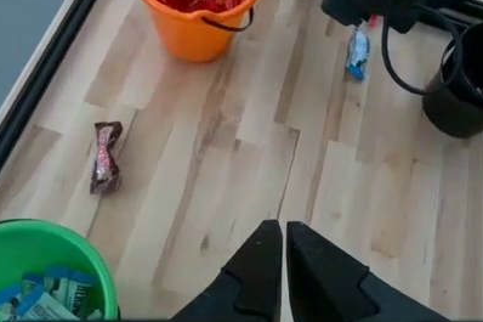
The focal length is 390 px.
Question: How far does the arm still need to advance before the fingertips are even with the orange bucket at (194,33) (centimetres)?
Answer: The gripper's remaining advance to be level with the orange bucket at (194,33) is 42.8 centimetres.

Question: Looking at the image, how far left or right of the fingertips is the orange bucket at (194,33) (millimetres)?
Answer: The off-center distance of the orange bucket at (194,33) from the gripper centerline is 80 millimetres to the left.

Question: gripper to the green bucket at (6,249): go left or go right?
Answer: With the gripper as reference, the green bucket at (6,249) sits to the left.

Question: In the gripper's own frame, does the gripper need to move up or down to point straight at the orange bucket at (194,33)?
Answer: In the tool frame, pointing straight at the orange bucket at (194,33) requires the gripper to move up.

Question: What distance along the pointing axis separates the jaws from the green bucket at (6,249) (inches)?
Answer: Along the gripper's pointing direction, the green bucket at (6,249) lies ahead of the fingertips by 9.0 inches.

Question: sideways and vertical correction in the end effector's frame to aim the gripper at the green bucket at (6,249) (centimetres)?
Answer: The sideways and vertical offset from the gripper's axis to the green bucket at (6,249) is 24.3 centimetres to the left and 14.5 centimetres down.

